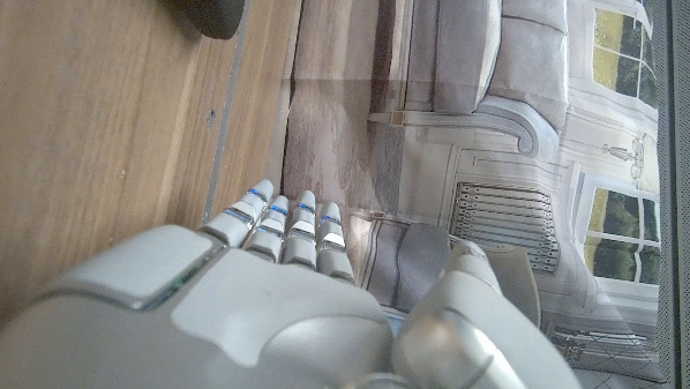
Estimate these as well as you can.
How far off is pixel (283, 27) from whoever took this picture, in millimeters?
I'd estimate 474 millimeters.
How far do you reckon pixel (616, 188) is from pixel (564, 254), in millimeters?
Looks like 209 millimeters.
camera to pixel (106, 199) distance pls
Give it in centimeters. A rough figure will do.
That's 12 centimeters.
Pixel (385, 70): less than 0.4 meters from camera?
No.
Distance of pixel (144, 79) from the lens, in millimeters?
I'd say 137 millimeters.
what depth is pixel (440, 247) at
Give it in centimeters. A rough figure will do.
I'd estimate 51 centimeters.
